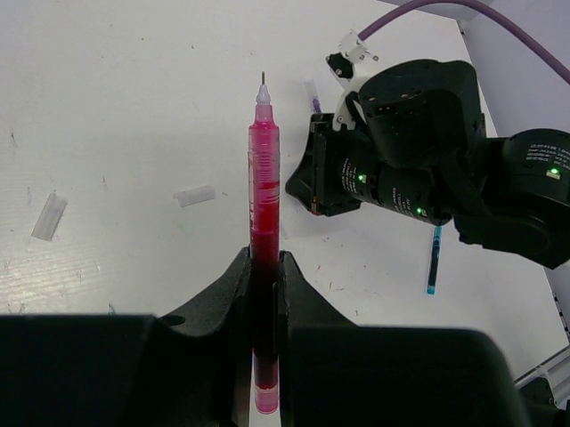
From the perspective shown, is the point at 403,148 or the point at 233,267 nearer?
the point at 233,267

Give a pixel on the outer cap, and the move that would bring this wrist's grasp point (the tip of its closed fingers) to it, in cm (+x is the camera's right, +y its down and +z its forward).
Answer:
[49,218], offset (-21.2, -1.5, 17.2)

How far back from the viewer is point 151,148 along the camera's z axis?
381 mm

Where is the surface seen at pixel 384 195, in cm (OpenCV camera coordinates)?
(8.3, -1.7, 28.6)

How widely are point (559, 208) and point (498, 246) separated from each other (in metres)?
0.042

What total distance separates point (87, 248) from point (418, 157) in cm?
30.1

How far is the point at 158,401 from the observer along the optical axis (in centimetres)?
4.3

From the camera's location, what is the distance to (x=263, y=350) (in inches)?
4.90

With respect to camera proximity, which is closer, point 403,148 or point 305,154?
point 403,148

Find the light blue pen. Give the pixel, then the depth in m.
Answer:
(435, 262), 0.527 m

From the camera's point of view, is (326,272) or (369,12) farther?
(369,12)

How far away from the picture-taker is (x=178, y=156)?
1.288 ft

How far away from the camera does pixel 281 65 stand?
49.4cm

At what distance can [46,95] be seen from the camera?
345mm

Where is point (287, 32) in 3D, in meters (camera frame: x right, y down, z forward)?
(0.005, -0.272, 0.513)

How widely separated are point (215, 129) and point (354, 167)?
0.638 ft

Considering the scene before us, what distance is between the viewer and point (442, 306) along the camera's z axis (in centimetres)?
52.0

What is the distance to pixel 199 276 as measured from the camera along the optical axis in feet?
1.216

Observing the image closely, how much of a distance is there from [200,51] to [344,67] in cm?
21.9

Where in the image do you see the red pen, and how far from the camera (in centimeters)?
(264, 178), 10.3 centimeters
